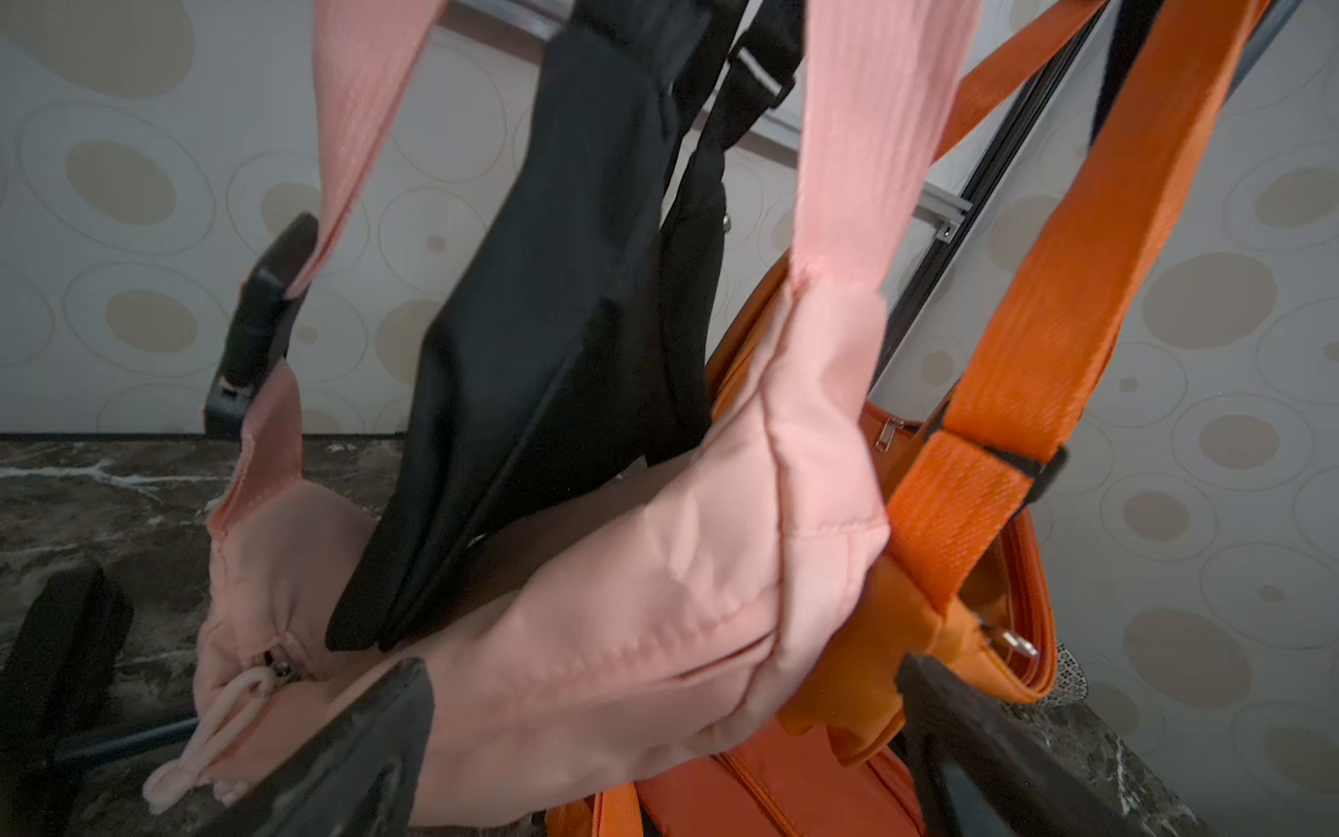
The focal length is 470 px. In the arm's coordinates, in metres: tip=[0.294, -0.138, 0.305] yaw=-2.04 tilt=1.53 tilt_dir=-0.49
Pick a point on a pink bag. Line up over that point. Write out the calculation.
Pink bag: at (615, 615)
Where the gripper would land: (648, 713)
Error right in the picture ≈ -0.012 m
Error up in the picture ≈ 0.012 m
Picture right, in the arm's axes = (cos(yaw), sin(yaw)) = (cos(-2.04), sin(-2.04)) = (-0.452, -0.892)
Picture up, in the arm's axes = (-sin(yaw), cos(yaw)) = (0.892, -0.452)
Move = error right × picture right + error up × picture up = -0.012 × (-0.452, -0.892) + 0.012 × (0.892, -0.452) = (0.016, 0.005) m
Target = tip + move = (0.294, -0.138) + (0.016, 0.005) = (0.310, -0.133) m
Length of the move = √(0.016² + 0.005²) = 0.017 m
Lined up before the move (within 0.02 m)? 0.017 < 0.02, so yes
